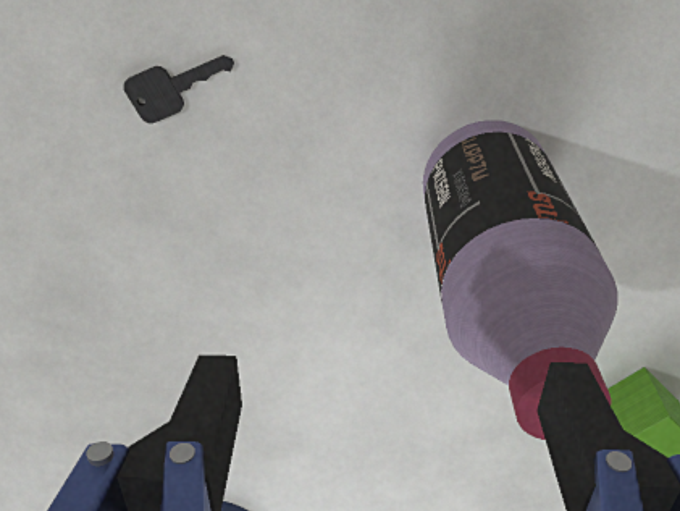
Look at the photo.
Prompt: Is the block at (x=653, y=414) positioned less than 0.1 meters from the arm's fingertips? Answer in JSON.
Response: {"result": false}

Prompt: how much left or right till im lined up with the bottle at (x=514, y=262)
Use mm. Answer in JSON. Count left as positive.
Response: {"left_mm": -46}

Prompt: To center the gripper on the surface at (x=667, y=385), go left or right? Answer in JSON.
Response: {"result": "right"}

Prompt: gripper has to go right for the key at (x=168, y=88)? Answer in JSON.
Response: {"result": false}

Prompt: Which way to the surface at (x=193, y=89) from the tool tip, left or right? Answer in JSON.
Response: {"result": "left"}

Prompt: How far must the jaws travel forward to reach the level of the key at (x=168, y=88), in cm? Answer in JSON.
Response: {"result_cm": 19.7}

